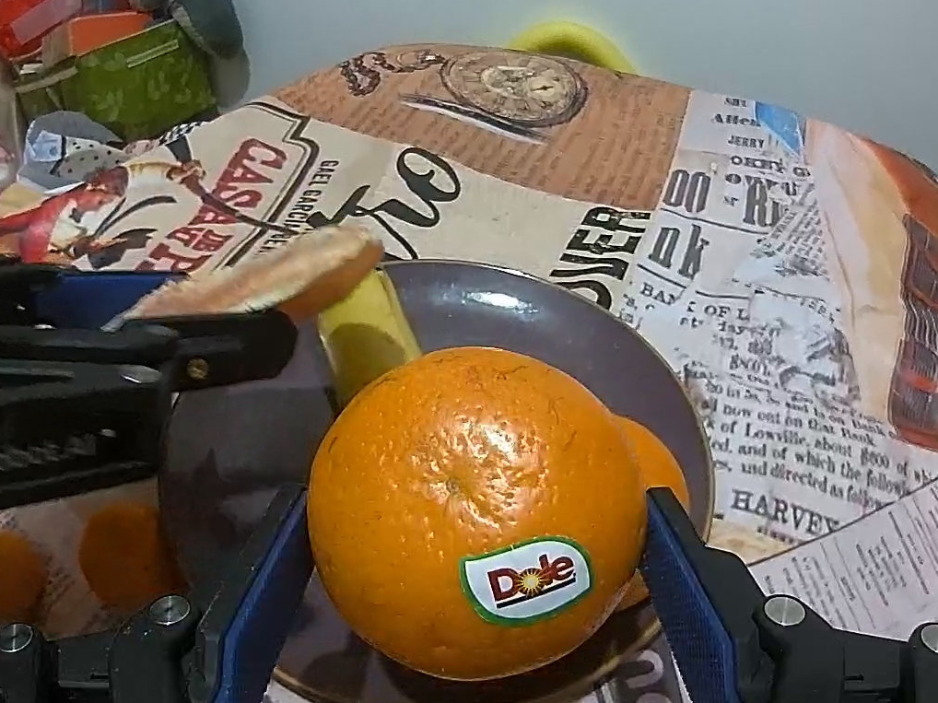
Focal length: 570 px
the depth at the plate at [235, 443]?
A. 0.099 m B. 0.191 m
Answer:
B. 0.191 m
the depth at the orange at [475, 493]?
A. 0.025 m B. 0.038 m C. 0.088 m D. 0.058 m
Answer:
C. 0.088 m
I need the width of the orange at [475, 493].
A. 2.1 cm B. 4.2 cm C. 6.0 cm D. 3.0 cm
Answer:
C. 6.0 cm
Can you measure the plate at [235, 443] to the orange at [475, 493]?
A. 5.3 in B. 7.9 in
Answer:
A. 5.3 in
